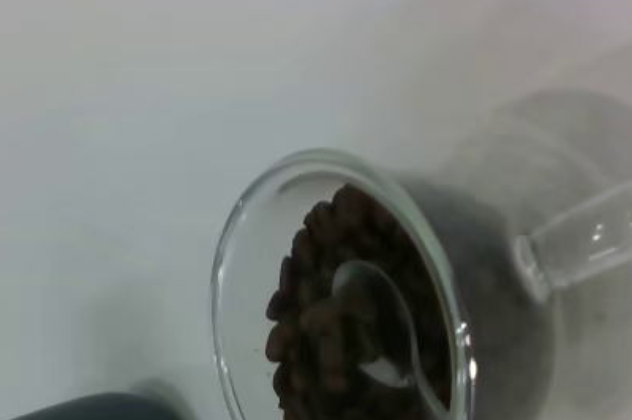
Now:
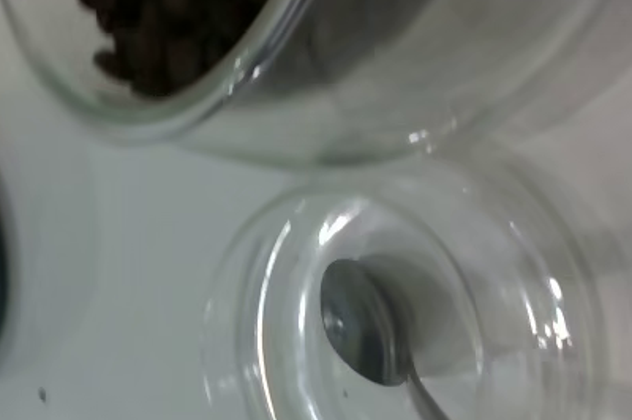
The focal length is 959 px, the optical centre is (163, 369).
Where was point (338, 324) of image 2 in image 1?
out of view
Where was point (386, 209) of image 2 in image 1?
out of view
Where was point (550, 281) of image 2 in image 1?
out of view
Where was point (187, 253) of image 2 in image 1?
out of view
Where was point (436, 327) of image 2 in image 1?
out of view
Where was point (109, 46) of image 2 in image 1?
out of view
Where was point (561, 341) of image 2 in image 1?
out of view
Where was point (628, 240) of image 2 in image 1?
out of view
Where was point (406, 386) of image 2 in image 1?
out of view
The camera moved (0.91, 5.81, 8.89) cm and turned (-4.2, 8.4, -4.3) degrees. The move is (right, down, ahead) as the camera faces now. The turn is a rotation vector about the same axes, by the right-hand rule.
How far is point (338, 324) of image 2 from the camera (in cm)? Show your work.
In image 1: out of view, so can't triangulate
Depth by eye ≈ 20.9 cm
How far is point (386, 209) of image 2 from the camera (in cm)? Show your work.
In image 1: out of view, so can't triangulate
Depth by eye ≈ 20.0 cm
